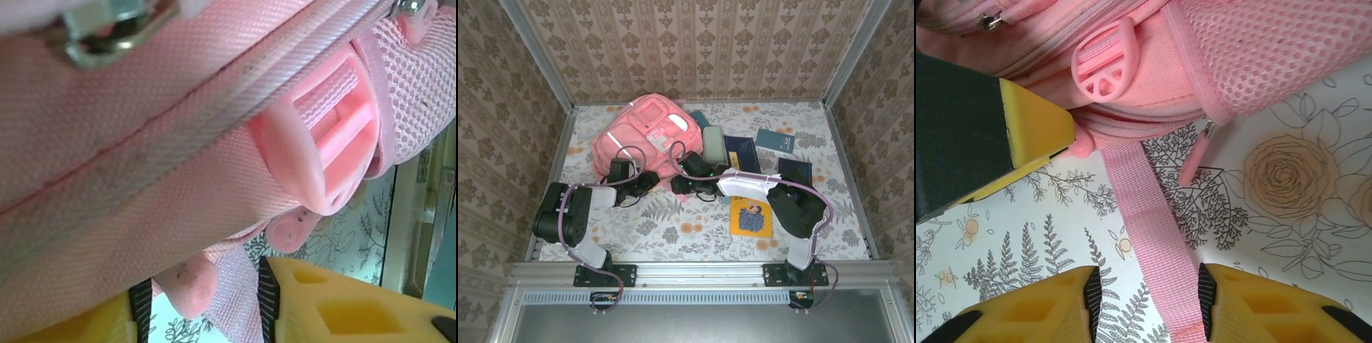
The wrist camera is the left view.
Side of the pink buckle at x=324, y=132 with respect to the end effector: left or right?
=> right
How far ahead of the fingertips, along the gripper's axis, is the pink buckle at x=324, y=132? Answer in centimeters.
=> 1.8cm
